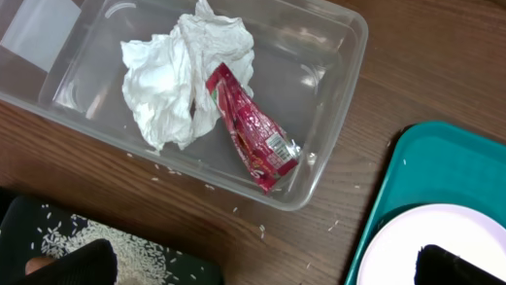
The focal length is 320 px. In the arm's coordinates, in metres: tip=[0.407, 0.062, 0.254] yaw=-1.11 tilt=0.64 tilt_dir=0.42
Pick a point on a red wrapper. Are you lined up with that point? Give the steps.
Red wrapper: pixel (267, 151)
Where the gripper would land if lowered vertically: (259, 220)
Gap right in the picture ≈ 0.007 m
Gap up in the picture ≈ 0.073 m
Picture right, in the arm's axes = (cos(yaw), sin(yaw)) = (cos(-1.11), sin(-1.11)) = (0.445, -0.896)
Picture up, in the arm's axes = (-sin(yaw), cos(yaw)) = (0.896, 0.445)
Move = gap right × picture right + gap up × picture up = 0.007 × (0.445, -0.896) + 0.073 × (0.896, 0.445) = (0.069, 0.026) m
New position = tip + move = (0.407, 0.062) + (0.069, 0.026) = (0.476, 0.088) m
Distance to move = √(0.069² + 0.026²) = 0.074 m
Lined up (within 0.02 m)? 0.074 ≥ 0.02, so no
